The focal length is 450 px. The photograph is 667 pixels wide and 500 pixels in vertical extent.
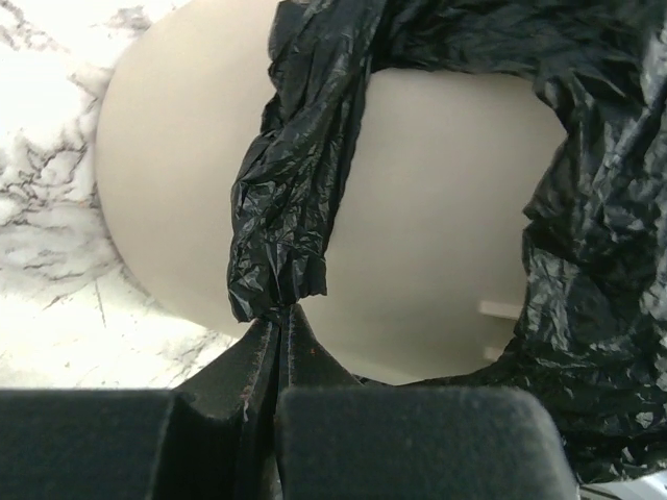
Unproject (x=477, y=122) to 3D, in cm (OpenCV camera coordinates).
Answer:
(4.1, -3.7, 13.3)

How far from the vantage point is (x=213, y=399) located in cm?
7.1

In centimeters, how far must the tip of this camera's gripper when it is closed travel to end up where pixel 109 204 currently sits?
14.0

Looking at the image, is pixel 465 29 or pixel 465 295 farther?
pixel 465 295

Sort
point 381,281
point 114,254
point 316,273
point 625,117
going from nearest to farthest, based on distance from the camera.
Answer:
1. point 625,117
2. point 316,273
3. point 381,281
4. point 114,254

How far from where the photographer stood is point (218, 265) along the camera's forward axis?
0.695 feet

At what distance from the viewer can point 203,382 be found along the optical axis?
0.261 ft

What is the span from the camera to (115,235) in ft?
0.78

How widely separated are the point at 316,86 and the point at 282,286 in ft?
0.18

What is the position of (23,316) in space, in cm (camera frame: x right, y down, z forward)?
(-15.2, 3.3, 21.0)

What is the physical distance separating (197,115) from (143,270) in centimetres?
9.5

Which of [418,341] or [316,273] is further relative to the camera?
[418,341]

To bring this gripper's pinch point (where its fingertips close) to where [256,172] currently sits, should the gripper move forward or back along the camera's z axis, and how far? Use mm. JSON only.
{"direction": "back", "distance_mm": 25}

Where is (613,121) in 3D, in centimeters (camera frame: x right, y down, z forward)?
(6.4, -2.9, 10.6)

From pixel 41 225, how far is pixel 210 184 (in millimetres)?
95

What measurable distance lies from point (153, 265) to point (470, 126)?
0.17 metres

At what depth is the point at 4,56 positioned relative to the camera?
7.81 inches

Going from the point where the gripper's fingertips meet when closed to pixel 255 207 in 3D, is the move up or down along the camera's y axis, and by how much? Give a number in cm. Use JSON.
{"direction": "up", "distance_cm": 3.2}

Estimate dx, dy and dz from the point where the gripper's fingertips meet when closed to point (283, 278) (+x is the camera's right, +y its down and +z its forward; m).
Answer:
(0.003, -0.013, -0.023)

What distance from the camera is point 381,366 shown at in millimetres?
173

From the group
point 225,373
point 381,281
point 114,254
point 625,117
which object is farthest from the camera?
point 114,254

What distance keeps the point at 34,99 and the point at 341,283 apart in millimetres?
178

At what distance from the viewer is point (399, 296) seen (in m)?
0.15

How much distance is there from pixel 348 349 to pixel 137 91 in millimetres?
163

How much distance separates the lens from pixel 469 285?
0.475ft

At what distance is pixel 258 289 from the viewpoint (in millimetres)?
125

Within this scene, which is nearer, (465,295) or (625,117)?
(625,117)
